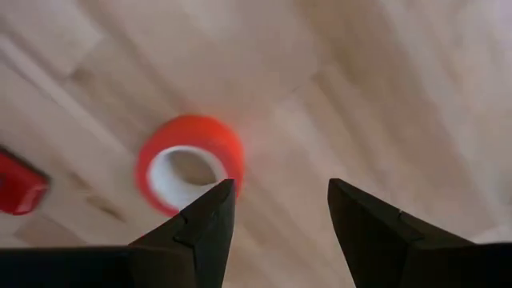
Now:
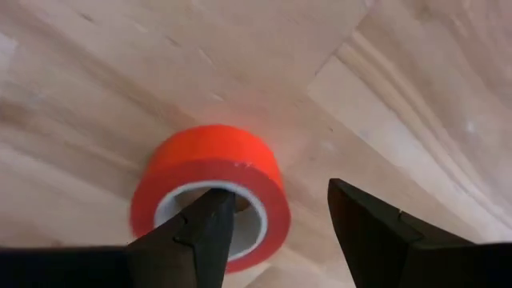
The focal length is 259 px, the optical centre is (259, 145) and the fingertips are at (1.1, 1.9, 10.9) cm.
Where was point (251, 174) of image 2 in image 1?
[223, 151]
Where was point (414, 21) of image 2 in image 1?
[346, 82]
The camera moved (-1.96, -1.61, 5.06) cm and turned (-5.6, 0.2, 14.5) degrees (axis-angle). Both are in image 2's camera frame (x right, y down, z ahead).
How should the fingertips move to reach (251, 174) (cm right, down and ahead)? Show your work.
In image 1: (223, 151)
Lens distortion: small
Without the rotation = (223, 151) rotated by (5.6, -0.2, -14.5) degrees = (222, 135)
Disparity in y = 135 - 174 = -39 px
Pixels from centre = 135 - 145 = -10 px
Depth = (focal length * move down - pixels from centre * move ahead) / disparity = (259 * (-1.61) - (-10) * 5.06) / (-39) = (-416.99 - (-50.6)) / (-39) = -366.39 / (-39) = 9.4 cm
Right of the camera = (x - centre x) * depth / focal length = (251 - 259) * 9.4 / 259 = -0.3 cm
Down from the camera = (y - centre y) * depth / focal length = (174 - 145) * 9.4 / 259 = 1.1 cm
From the fingertips = (right, down, depth) - fingertips = (-0.3, 1.1, 9.4) - (1.1, 1.9, 10.9) = (-1.4, -0.8, -1.5) cm
Between the fingers? maybe
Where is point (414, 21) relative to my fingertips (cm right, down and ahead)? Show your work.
In image 1: (346, 82)
Lens distortion: small
Without the rotation = (346, 82) rotated by (5.6, -0.2, -14.5) degrees = (325, 34)
Disparity in x = 325 - 414 = -89 px
Pixels from centre = 325 - 259 = 66 px
Depth = (focal length * move right - pixels from centre * move ahead) / disparity = (259 * (-1.96) - 66 * 5.06) / (-89) = (-507.64 - 333.96) / (-89) = -841.6 / (-89) = 9.5 cm
Right of the camera = (x - centre x) * depth / focal length = (414 - 259) * 9.5 / 259 = 5.7 cm
Down from the camera = (y - centre y) * depth / focal length = (21 - 145) * 9.5 / 259 = -4.5 cm
From the fingertips = (right, down, depth) - fingertips = (5.7, -4.5, 9.5) - (1.1, 1.9, 10.9) = (4.6, -6.4, -1.4) cm
Between the fingers? no
